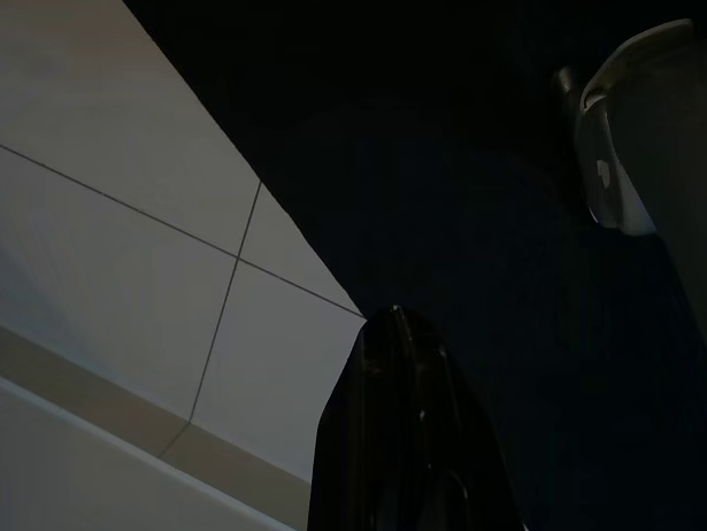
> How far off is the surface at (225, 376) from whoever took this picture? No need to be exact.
809 millimetres
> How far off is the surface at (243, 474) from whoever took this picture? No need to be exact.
848 millimetres
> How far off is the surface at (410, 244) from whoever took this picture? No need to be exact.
572 millimetres
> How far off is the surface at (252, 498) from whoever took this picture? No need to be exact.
845 millimetres
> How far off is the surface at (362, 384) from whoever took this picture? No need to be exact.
81 millimetres
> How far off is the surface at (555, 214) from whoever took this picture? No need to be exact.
517 millimetres
